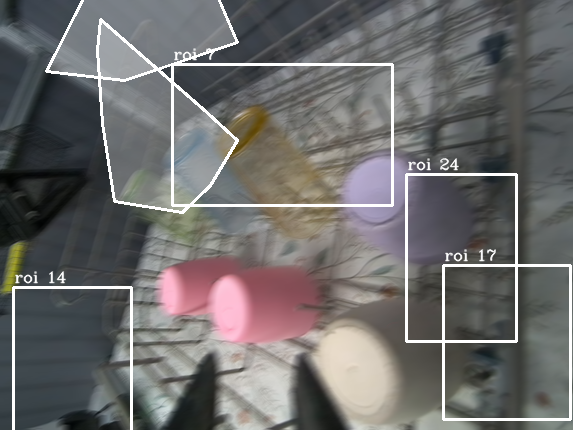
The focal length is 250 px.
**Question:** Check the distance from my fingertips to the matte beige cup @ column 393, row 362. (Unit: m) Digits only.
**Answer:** 0.086

